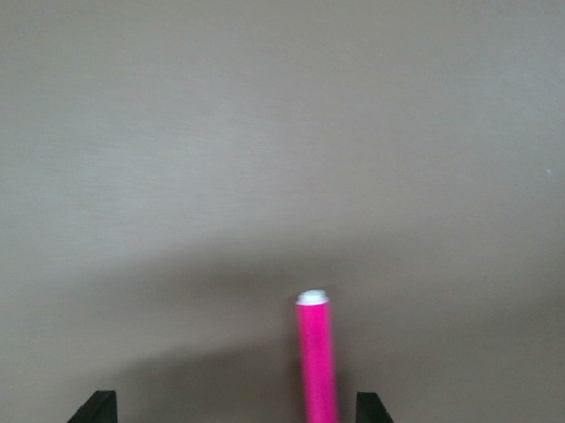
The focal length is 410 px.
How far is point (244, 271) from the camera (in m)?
0.22
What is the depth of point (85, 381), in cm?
21.1
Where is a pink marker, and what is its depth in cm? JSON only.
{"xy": [312, 303], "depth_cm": 21.2}
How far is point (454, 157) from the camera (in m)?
0.23
